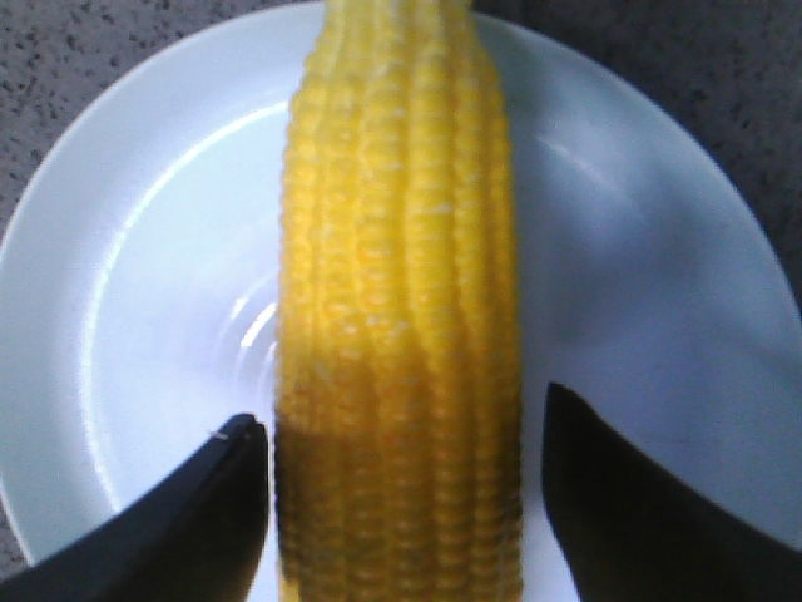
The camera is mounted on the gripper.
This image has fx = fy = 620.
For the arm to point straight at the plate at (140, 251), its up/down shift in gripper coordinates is 2.4 centimetres up.
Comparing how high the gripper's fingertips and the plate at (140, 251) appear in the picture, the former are lower.
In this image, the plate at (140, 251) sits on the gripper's left.
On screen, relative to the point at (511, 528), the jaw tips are higher.
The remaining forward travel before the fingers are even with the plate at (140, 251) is 5.0 centimetres.
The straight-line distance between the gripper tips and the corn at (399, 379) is 2.5 centimetres.
